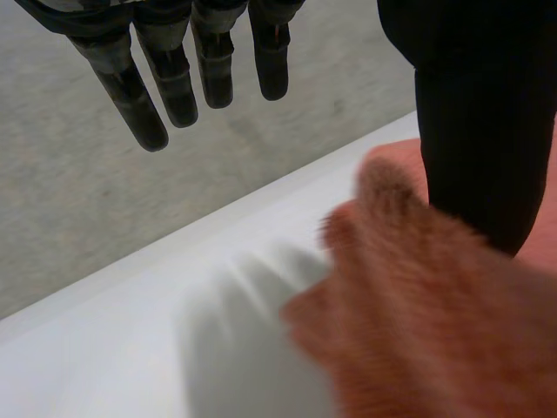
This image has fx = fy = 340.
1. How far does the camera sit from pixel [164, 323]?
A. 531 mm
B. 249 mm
B.
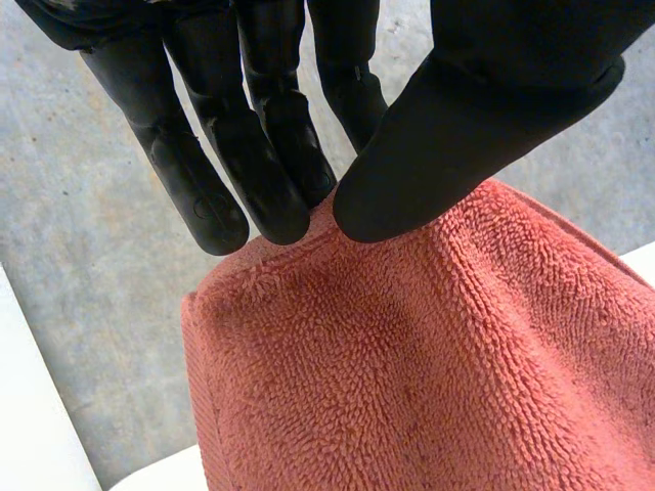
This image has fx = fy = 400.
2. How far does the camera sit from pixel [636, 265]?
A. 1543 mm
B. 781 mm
B.
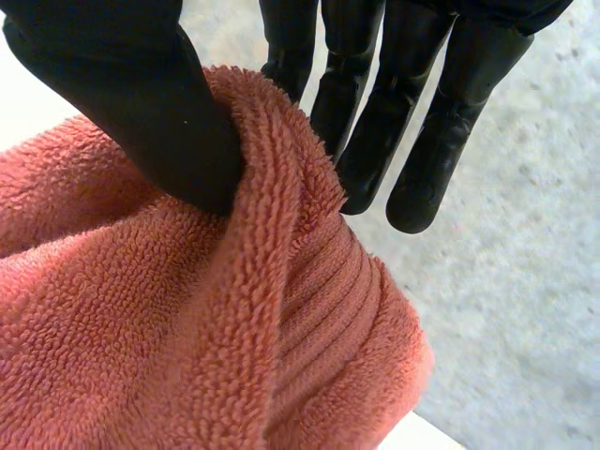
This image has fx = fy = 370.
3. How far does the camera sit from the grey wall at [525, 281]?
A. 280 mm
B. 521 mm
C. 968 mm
B.
